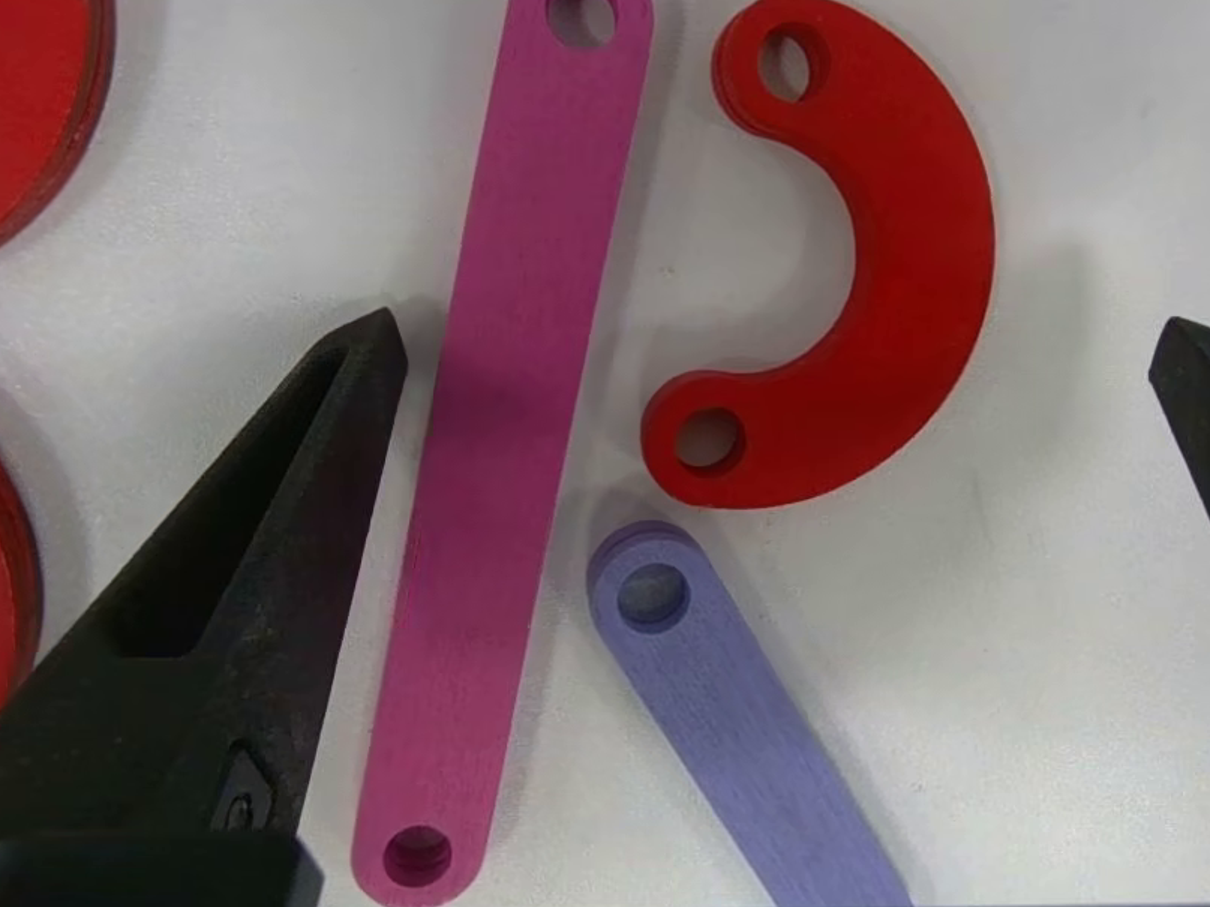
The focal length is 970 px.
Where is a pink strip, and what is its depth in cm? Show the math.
Position in the image: (564, 102)
Opposite edges: (431, 412), (567, 439)
Size in the image = √((567 - 431)² + (439 - 412)²) = 139 px
Actual size ≈ 1.8 cm
Depth = focal length · actual size / size in the image = 970 · 1.8 / 139 = 12.6 cm
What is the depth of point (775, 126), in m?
0.127
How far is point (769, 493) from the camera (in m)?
0.135
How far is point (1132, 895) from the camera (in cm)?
17.0
